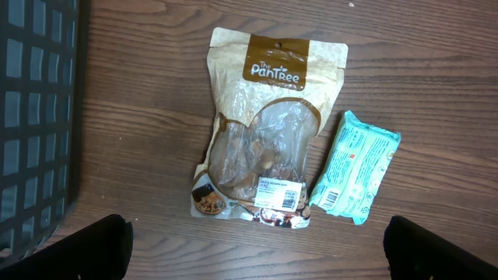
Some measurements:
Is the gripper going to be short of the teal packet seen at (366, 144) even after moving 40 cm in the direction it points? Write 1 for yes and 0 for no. 0
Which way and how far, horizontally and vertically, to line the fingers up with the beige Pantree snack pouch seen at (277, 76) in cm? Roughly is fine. 3 cm to the right / 1 cm up
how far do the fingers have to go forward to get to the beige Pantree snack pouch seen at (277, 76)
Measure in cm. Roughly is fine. 21 cm
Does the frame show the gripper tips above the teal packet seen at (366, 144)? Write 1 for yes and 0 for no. 0
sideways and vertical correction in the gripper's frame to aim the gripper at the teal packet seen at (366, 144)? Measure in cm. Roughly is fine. 13 cm to the right / 6 cm down
